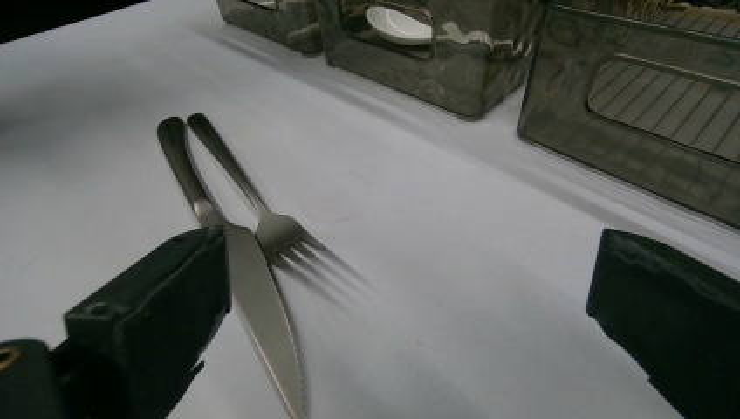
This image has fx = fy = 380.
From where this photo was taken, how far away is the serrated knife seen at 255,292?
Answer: 16.9 centimeters
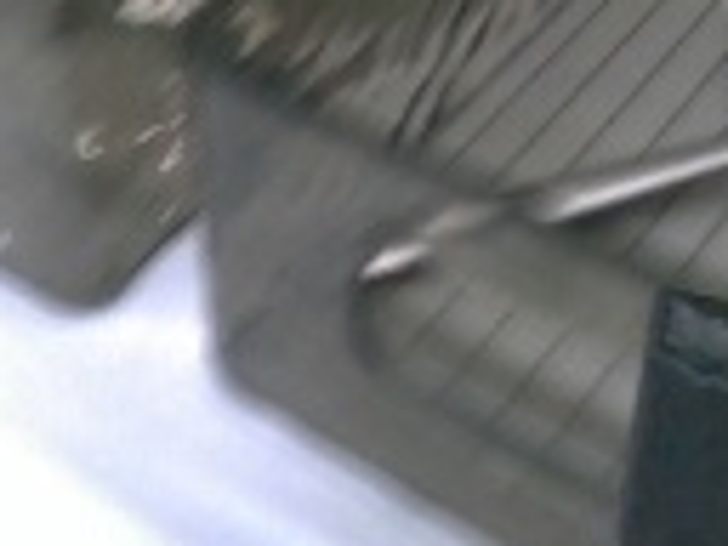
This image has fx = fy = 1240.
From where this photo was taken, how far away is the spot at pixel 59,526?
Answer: 20.8 centimeters
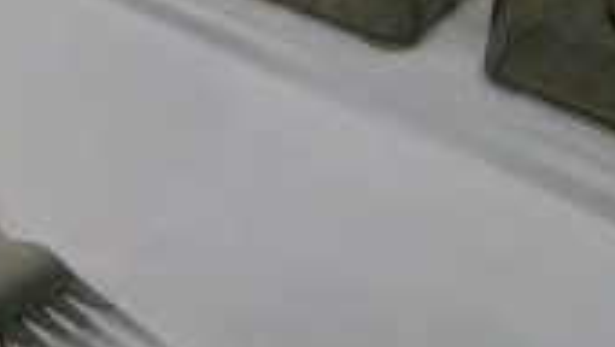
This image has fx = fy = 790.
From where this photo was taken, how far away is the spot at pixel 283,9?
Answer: 28.2 centimeters
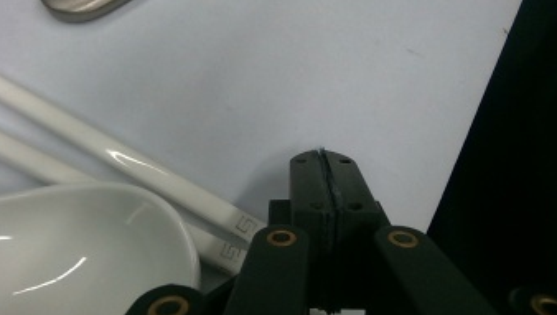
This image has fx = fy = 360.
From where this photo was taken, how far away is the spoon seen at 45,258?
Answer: 8.7 centimeters
